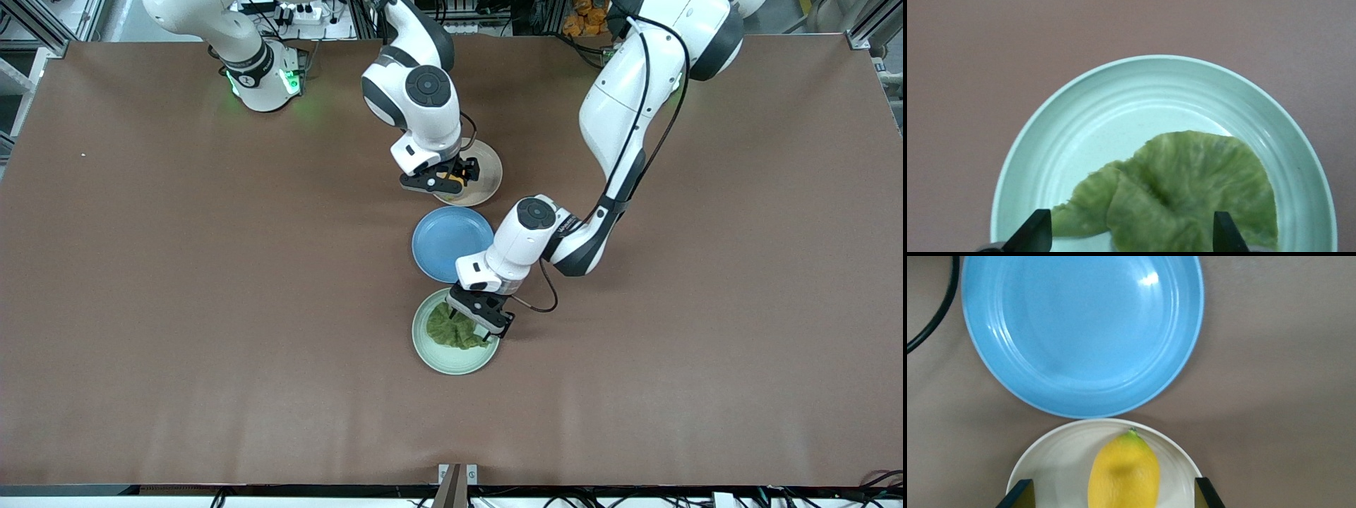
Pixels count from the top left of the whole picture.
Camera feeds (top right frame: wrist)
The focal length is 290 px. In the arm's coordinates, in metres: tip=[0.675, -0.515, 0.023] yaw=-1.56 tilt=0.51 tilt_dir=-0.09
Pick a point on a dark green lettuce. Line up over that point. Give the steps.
Dark green lettuce: at (1186, 212)
Spot straight below the gripper: (1132, 227)
Error right in the image ≈ 0.033 m
Error up in the image ≈ 0.008 m
Image right, in the arm's axes = (cos(yaw), sin(yaw)) = (cos(-1.56), sin(-1.56)) = (0.011, -1.000)
Image up, in the arm's axes = (-sin(yaw), cos(yaw)) = (1.000, 0.011)
Move = error right × image right + error up × image up = 0.033 × (0.011, -1.000) + 0.008 × (1.000, 0.011) = (0.008, -0.033) m
New position = tip + move = (0.675, -0.515) + (0.008, -0.033) = (0.683, -0.548) m
Distance to move = √(0.008² + (-0.033)²) = 0.034 m
Lined up to begin with (within 0.02 m)? 0.034 ≥ 0.02, so no
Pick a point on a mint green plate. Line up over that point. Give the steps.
Mint green plate: at (1058, 128)
Spot straight below the gripper: (1132, 227)
Error right in the image ≈ -0.048 m
Error up in the image ≈ 0.061 m
Image right, in the arm's axes = (cos(yaw), sin(yaw)) = (cos(-1.56), sin(-1.56)) = (0.011, -1.000)
Image up, in the arm's axes = (-sin(yaw), cos(yaw)) = (1.000, 0.011)
Move = error right × image right + error up × image up = -0.048 × (0.011, -1.000) + 0.061 × (1.000, 0.011) = (0.060, 0.049) m
New position = tip + move = (0.675, -0.515) + (0.060, 0.049) = (0.735, -0.466) m
Distance to move = √(0.060² + 0.049²) = 0.077 m
Lined up to begin with (within 0.02 m)? 0.077 ≥ 0.02, so no
